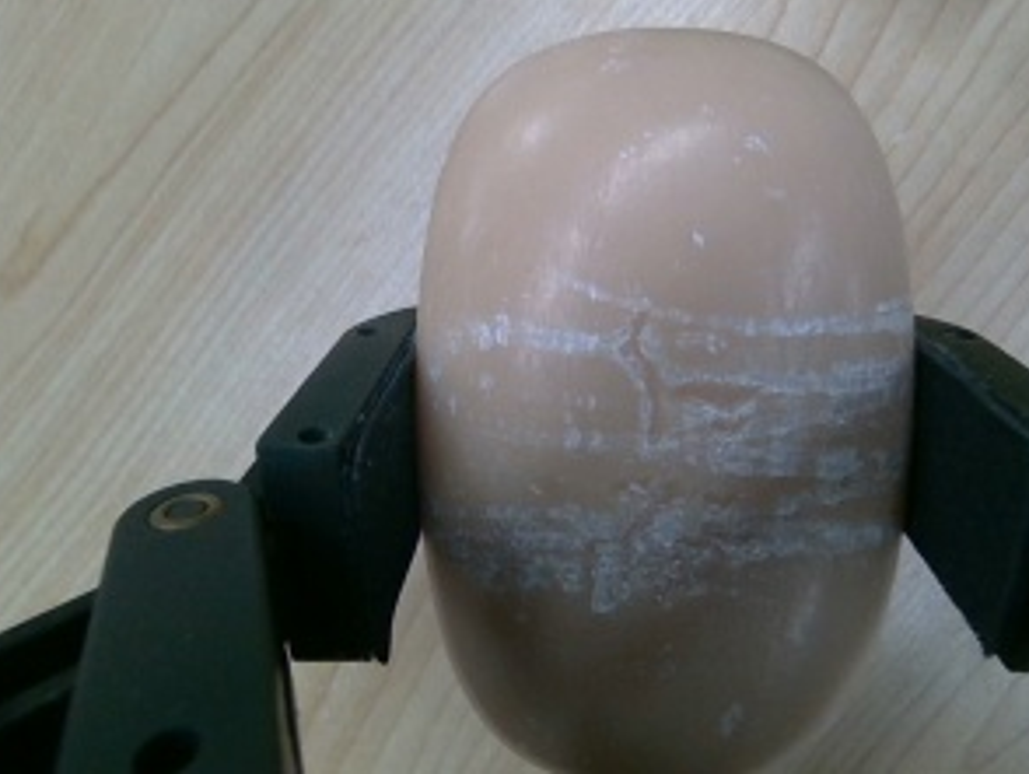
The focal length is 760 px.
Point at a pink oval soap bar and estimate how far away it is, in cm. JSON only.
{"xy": [666, 309], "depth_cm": 6.9}
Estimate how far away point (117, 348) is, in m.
0.163
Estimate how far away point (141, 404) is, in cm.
16.4
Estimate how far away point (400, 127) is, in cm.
15.5
